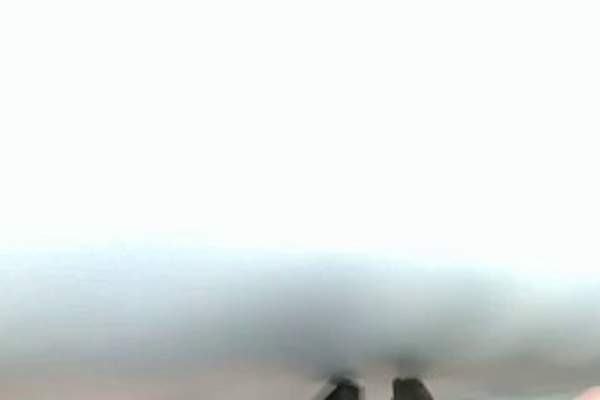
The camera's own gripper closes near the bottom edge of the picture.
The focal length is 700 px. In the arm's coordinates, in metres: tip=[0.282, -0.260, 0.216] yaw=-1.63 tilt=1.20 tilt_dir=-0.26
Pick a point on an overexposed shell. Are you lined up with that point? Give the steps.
Overexposed shell: at (360, 302)
Spot straight below the gripper: (368, 378)
Offset right in the picture: about -0.014 m
Offset up in the picture: about 0.009 m
Picture right, in the arm's axes = (cos(yaw), sin(yaw)) = (cos(-1.63), sin(-1.63)) = (-0.059, -0.998)
Picture up, in the arm's axes = (-sin(yaw), cos(yaw)) = (0.998, -0.059)
Move = offset right * picture right + offset up * picture up = -0.014 * (-0.059, -0.998) + 0.009 * (0.998, -0.059) = (0.010, 0.013) m
New position = tip + move = (0.282, -0.260) + (0.010, 0.013) = (0.292, -0.247) m
Distance to move = sqrt(0.010^2 + 0.013^2) = 0.016 m
Lined up (within 0.02 m)? 0.016 < 0.02, so yes
